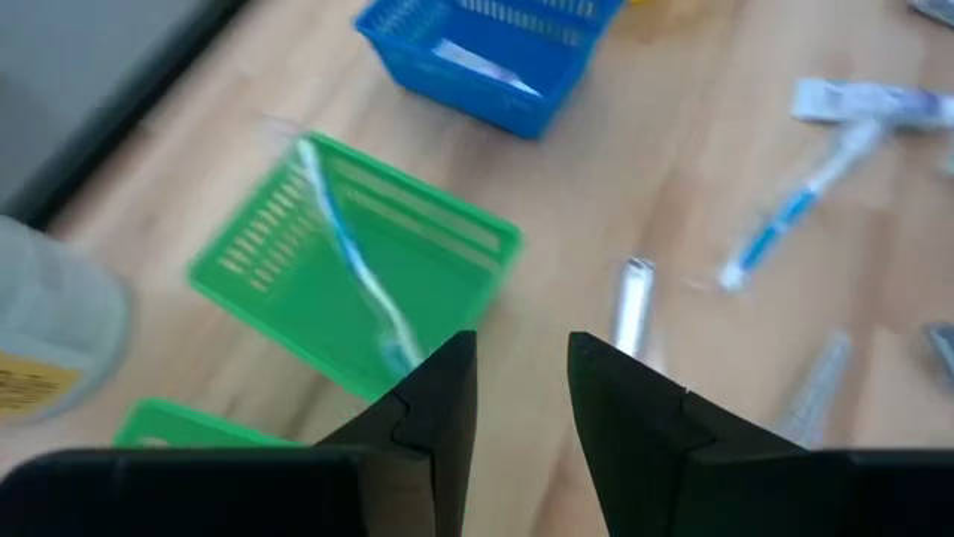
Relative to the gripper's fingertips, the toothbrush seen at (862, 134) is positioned 23.9 centimeters right, 3.4 centimeters up and 22.9 centimeters forward.
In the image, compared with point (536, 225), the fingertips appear lower.
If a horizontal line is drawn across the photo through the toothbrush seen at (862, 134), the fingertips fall below it.
